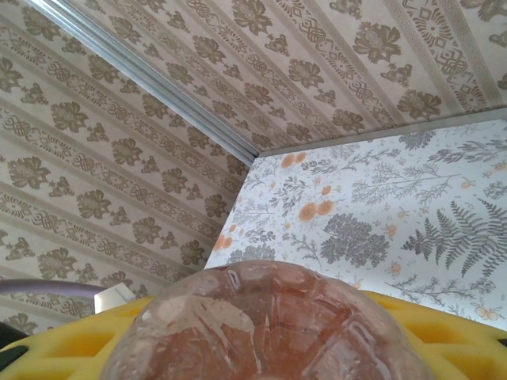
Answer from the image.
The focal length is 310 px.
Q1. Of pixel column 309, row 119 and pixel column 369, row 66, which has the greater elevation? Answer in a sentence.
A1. The one that's higher is pixel column 369, row 66.

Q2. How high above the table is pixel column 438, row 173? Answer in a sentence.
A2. Measured up from the table, pixel column 438, row 173 is at 0.000 meters.

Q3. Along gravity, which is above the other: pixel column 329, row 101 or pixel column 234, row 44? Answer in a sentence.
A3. The one that's higher is pixel column 234, row 44.

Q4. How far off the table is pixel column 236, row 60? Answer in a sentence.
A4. Measured up from the table, pixel column 236, row 60 is at 0.245 meters.

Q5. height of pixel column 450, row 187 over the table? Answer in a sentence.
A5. Pixel column 450, row 187 is 0.000 meters above the table.

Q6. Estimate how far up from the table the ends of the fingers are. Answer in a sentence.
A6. The fingertips are 0.328 meters off the table.

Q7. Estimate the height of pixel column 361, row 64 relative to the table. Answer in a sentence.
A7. Measured up from the table, pixel column 361, row 64 is at 0.134 meters.

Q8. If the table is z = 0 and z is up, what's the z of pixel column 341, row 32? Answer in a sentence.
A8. Relative to the table, the height of pixel column 341, row 32 is 0.196 meters.

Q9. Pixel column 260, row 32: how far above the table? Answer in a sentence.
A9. Pixel column 260, row 32 is 0.262 meters above the table.

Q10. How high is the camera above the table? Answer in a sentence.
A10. The lens's height over the table is 0.393 meters.

